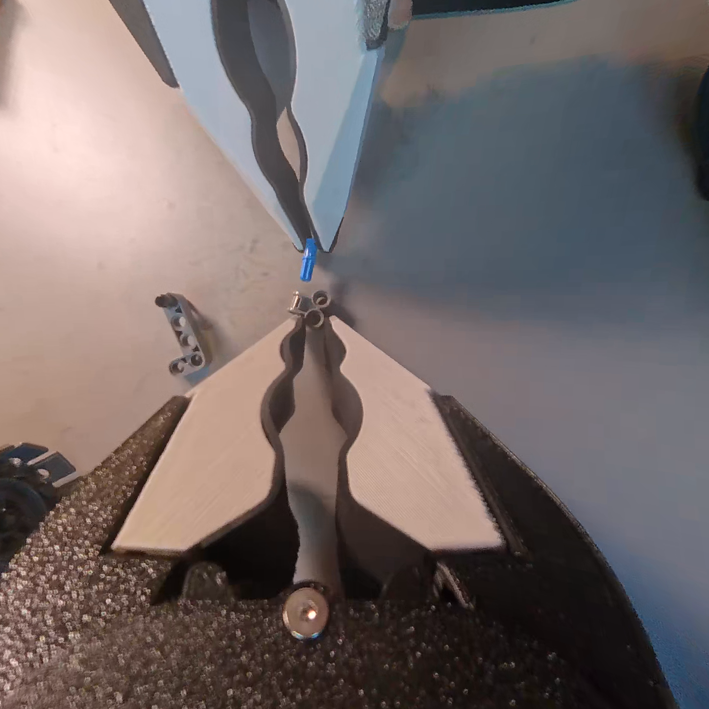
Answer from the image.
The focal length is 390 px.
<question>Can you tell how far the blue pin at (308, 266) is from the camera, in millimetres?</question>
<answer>147</answer>
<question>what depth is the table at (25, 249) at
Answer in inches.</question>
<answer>6.6</answer>
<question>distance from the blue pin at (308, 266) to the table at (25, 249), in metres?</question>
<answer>0.136</answer>
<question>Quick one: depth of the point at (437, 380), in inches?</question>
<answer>5.9</answer>
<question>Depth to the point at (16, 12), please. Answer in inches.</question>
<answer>7.4</answer>
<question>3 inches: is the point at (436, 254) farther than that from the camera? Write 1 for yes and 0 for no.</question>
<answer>1</answer>
